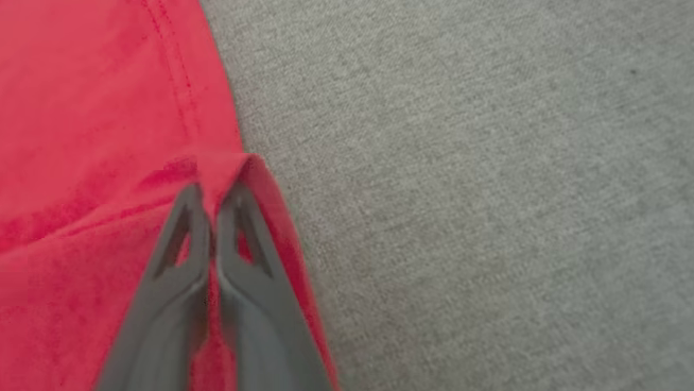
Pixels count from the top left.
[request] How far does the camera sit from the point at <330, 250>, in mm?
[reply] Around 125 mm
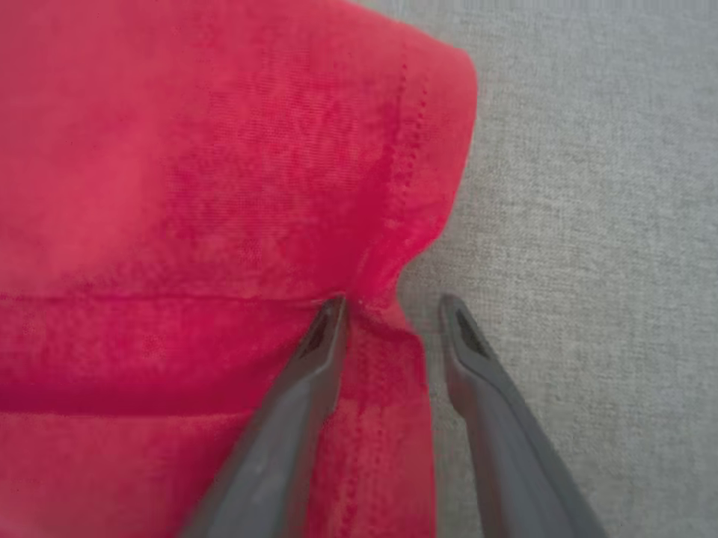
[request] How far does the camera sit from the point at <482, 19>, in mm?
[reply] Around 132 mm
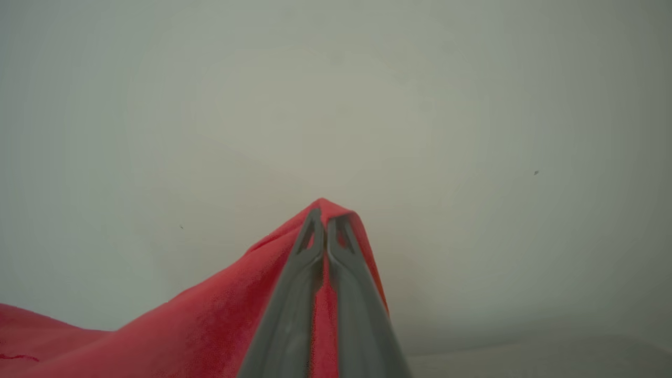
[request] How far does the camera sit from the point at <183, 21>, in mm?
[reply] Around 331 mm
